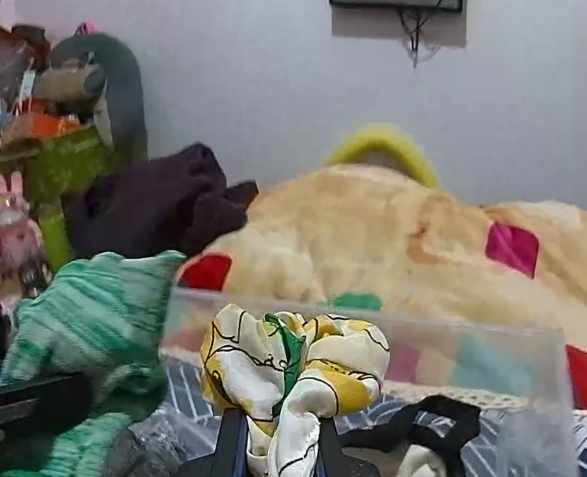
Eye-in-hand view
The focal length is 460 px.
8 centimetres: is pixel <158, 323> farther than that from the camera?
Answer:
yep
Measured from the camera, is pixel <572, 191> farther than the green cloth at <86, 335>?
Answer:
yep
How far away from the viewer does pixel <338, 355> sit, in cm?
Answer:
roughly 11.8 centimetres
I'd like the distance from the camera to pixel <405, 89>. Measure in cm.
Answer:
roughly 138.2 centimetres
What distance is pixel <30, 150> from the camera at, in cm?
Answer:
roughly 135.4 centimetres
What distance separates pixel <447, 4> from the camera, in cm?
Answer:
roughly 115.7 centimetres
